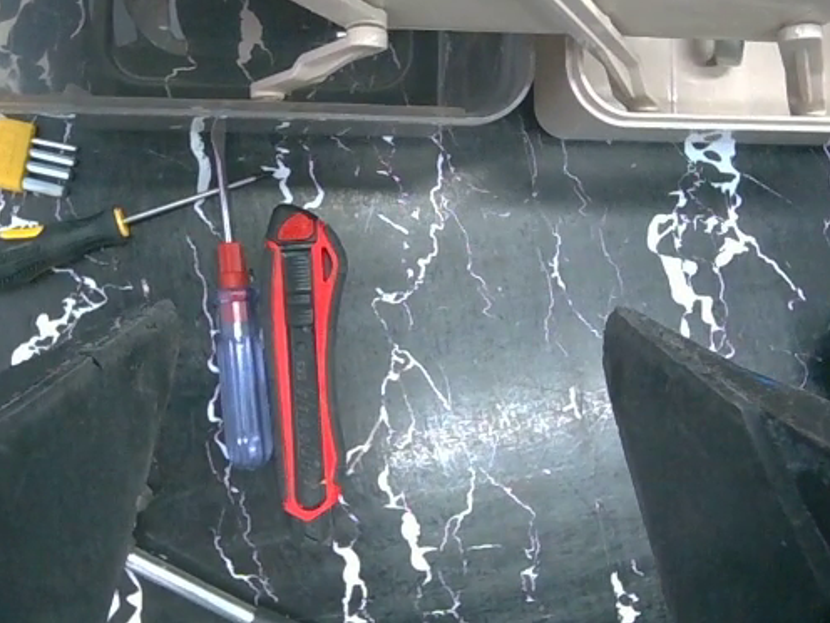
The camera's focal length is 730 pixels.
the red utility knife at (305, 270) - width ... 30 mm
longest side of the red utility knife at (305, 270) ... 143 mm
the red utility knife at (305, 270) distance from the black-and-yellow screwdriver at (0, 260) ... 134 mm
